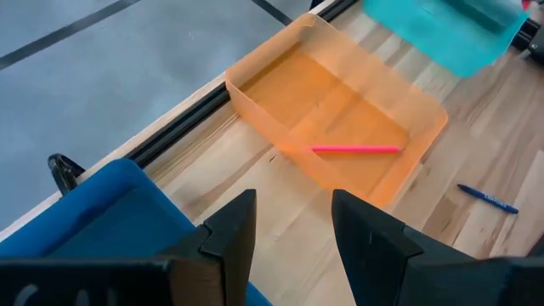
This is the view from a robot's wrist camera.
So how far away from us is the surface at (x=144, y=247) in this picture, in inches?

12.4 in

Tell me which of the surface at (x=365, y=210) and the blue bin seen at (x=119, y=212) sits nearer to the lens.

the surface at (x=365, y=210)

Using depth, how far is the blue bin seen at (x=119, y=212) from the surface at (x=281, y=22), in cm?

171.8 cm

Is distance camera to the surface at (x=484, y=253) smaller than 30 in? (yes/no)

yes

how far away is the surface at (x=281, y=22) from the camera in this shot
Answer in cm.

175.8 cm

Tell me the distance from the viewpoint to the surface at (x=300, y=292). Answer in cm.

31.9 cm

